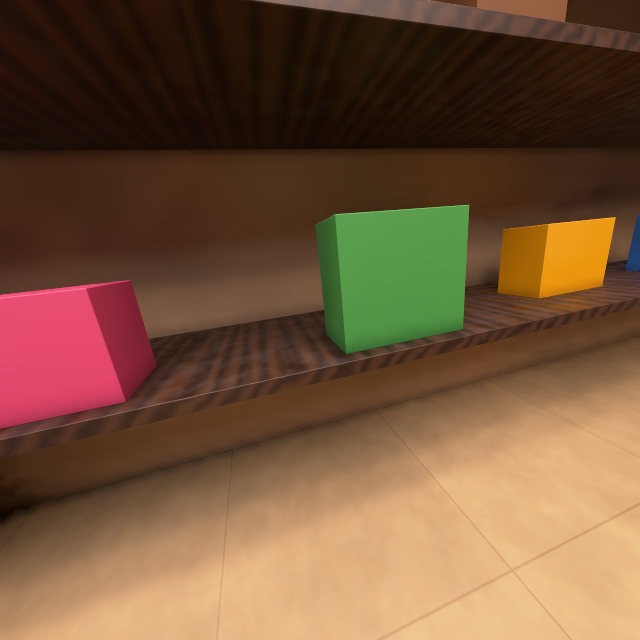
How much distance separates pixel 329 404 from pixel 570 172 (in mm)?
1440

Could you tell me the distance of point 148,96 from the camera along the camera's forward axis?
1.529ft

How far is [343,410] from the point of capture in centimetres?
104.0

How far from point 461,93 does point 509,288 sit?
588 millimetres

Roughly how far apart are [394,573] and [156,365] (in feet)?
2.27

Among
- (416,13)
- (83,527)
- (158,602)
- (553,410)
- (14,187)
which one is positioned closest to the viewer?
(416,13)

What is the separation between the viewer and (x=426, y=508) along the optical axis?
2.174 feet

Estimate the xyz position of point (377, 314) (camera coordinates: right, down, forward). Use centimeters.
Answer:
(11.7, -1.1, 50.5)

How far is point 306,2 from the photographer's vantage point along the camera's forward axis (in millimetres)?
330

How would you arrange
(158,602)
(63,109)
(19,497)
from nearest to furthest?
(63,109)
(158,602)
(19,497)

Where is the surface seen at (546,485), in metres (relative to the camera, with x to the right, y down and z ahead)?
(0.629, 0.460, 0.689)

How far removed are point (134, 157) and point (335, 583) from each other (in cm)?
114.4

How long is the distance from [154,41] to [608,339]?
223.3 centimetres

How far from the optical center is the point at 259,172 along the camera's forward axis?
756 mm

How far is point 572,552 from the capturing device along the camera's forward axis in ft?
1.78

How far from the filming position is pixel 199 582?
55.9 cm

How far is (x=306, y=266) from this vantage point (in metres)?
0.86

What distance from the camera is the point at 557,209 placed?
1104 mm

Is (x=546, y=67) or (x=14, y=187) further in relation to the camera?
(x=14, y=187)

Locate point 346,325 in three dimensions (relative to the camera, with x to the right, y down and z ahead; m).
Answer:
(0.053, 0.011, 0.491)

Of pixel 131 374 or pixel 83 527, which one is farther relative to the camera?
pixel 83 527

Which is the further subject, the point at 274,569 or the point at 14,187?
the point at 14,187

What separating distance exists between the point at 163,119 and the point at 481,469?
1.24 metres
